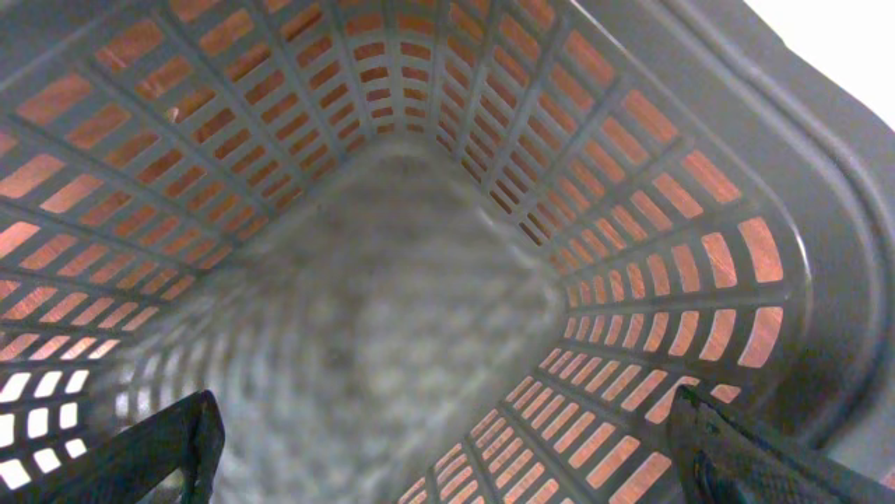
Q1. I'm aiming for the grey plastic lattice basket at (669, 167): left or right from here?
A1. Should be right.

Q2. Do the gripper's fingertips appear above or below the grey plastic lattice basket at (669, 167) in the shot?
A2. The gripper's fingertips appear below the grey plastic lattice basket at (669, 167) in the shot.

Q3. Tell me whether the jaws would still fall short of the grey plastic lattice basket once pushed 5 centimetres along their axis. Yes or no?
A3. yes

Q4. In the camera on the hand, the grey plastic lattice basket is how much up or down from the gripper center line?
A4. About 2.0 centimetres up.

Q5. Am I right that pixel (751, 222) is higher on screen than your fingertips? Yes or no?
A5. Yes.

